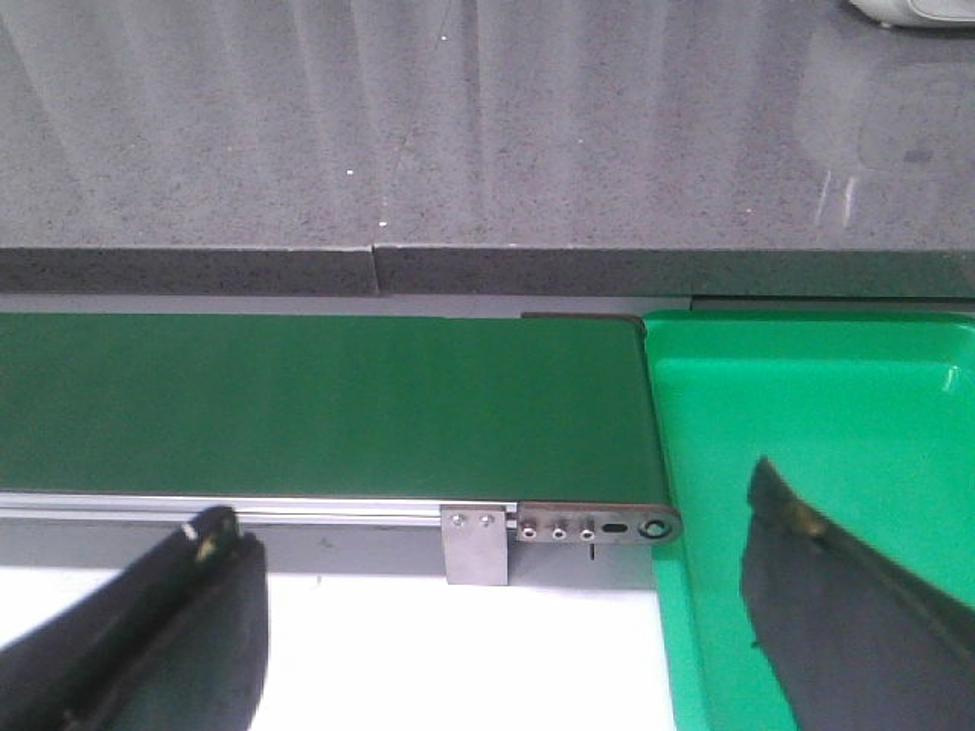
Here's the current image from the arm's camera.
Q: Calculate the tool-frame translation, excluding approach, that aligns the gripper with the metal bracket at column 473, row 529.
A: 1.0 cm left and 15.1 cm down
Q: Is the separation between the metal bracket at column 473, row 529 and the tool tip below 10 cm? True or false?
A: False
